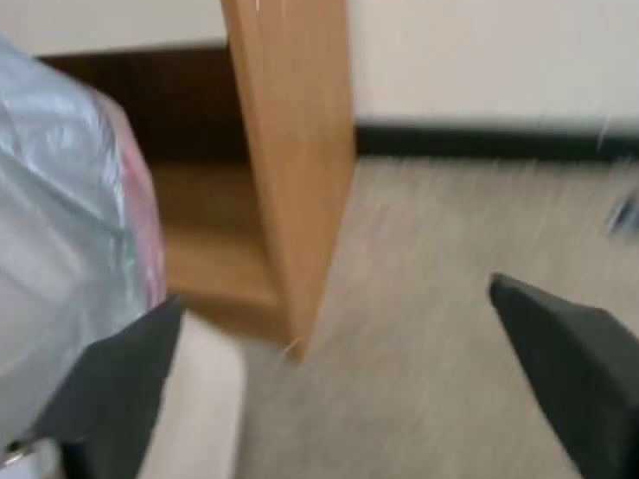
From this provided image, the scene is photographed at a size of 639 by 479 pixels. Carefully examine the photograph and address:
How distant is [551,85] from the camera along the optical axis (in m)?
0.618

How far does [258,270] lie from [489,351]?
26.4 cm

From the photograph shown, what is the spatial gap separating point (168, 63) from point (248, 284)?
39.3 centimetres

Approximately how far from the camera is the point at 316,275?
0.501m

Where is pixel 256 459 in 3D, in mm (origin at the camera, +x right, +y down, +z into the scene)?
(-64, 167, 418)

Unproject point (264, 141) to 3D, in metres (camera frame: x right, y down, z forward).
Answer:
(-0.047, -0.062, 0.354)

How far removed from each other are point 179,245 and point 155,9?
10.07 inches

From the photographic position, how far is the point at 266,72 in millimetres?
346

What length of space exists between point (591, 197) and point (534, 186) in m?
0.069

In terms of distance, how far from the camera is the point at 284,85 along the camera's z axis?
38.1cm

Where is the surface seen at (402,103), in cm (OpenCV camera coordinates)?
(13.1, -16.4, 68.4)

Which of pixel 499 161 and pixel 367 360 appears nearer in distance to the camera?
pixel 367 360

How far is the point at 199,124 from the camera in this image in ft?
2.327

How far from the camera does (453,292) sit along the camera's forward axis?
20.35 inches

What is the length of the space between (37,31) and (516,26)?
1.860 feet

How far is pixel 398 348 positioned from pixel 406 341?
0.52 inches

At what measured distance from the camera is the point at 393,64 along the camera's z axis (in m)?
0.653

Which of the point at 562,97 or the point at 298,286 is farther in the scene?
the point at 562,97

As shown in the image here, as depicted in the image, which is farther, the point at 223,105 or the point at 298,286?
the point at 223,105

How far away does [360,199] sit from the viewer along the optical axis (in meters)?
0.642

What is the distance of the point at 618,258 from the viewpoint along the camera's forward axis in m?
0.512
